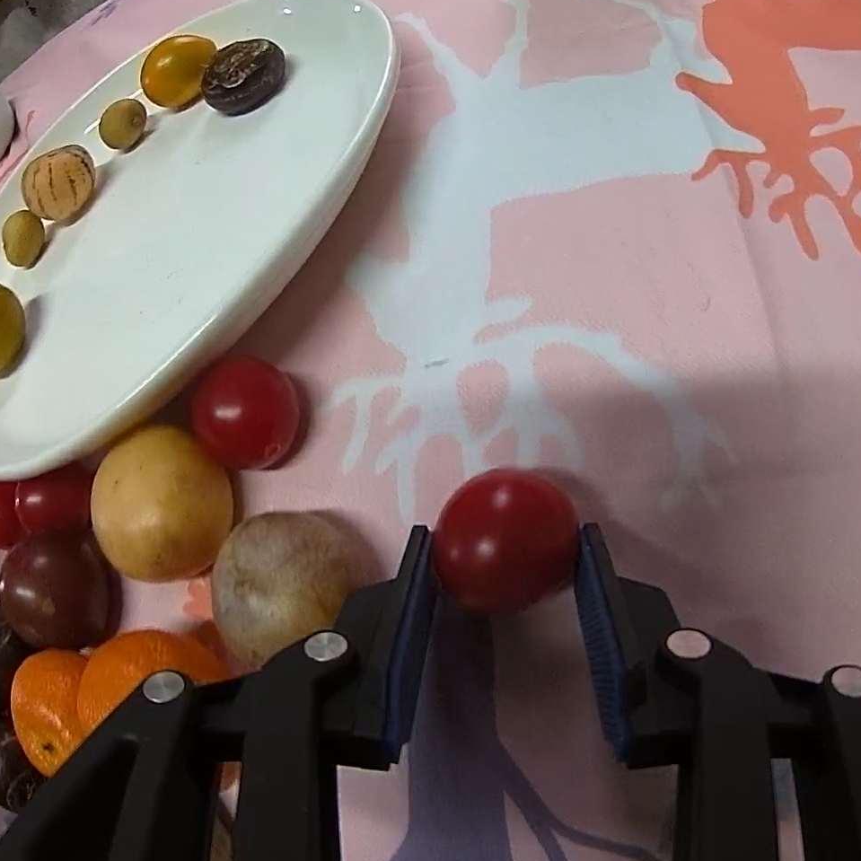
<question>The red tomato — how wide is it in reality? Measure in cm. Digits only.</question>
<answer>3.0</answer>
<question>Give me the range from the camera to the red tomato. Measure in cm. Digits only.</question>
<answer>10.6</answer>
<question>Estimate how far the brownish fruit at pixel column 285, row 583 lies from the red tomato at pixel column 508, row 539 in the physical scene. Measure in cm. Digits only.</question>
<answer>4.8</answer>
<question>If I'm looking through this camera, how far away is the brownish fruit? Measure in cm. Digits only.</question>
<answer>10.5</answer>
